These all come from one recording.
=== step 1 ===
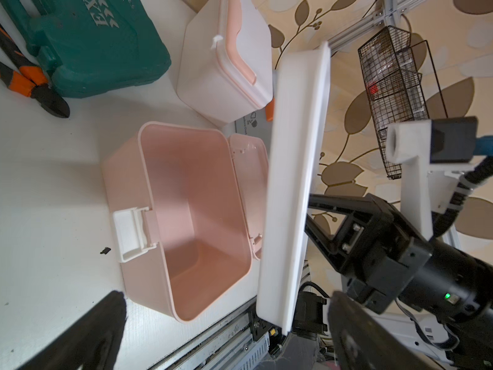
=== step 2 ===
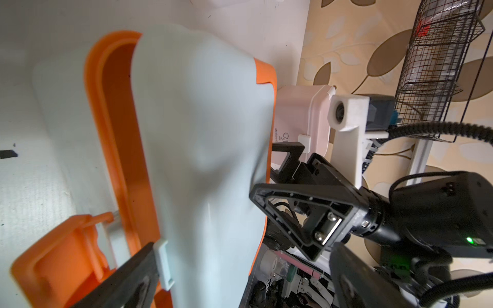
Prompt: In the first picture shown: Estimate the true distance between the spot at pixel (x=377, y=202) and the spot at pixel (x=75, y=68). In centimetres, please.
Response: About 36.7 cm apart.

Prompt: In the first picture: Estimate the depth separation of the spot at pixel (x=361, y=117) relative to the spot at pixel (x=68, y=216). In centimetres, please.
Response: It's 50.2 cm deeper.

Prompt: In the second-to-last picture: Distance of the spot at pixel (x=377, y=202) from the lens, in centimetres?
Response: Close to 21.6 cm.

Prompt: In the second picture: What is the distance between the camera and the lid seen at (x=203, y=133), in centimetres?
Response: It's about 8.6 cm away.

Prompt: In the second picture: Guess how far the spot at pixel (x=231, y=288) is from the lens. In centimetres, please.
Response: The camera is 15.2 cm from the spot at pixel (x=231, y=288).

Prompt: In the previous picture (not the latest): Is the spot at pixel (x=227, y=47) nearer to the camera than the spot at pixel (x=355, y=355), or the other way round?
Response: Going with the spot at pixel (x=355, y=355).

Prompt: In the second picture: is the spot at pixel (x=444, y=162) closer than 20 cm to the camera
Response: no

